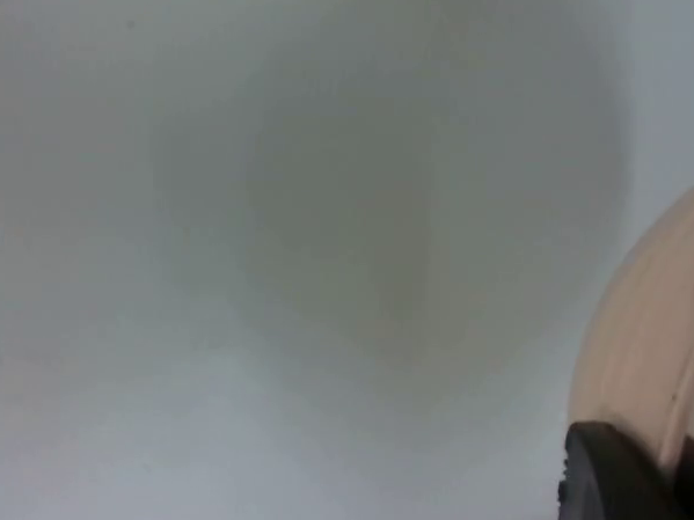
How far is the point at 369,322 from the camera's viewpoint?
7.85 inches

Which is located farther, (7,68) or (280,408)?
(280,408)

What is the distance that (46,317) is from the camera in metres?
0.157

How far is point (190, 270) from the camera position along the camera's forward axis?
0.565 ft

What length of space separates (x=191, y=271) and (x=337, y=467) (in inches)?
2.83

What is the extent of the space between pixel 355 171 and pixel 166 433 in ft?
0.272

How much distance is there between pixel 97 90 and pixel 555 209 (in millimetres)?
143

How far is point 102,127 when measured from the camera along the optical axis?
157mm

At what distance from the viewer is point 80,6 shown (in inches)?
5.97

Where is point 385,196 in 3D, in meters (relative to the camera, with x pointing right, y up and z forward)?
(0.011, 0.018, 0.197)

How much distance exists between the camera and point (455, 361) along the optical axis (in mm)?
217

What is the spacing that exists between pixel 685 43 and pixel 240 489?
0.207 meters

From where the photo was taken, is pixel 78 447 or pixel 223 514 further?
pixel 223 514

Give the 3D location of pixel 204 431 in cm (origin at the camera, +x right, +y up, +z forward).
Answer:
(-3.6, -4.3, 17.9)

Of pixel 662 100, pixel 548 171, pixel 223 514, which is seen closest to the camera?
pixel 223 514

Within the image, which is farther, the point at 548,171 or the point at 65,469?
the point at 548,171

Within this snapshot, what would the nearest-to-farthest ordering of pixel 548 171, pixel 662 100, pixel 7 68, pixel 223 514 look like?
pixel 7 68
pixel 223 514
pixel 548 171
pixel 662 100

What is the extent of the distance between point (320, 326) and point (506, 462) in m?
0.087

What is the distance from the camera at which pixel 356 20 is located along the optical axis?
18.5cm

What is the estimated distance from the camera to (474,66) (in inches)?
8.09

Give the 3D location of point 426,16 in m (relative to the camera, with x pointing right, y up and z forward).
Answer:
(0.022, 0.066, 0.195)

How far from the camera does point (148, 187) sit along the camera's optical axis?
164 mm

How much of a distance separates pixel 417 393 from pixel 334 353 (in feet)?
0.106
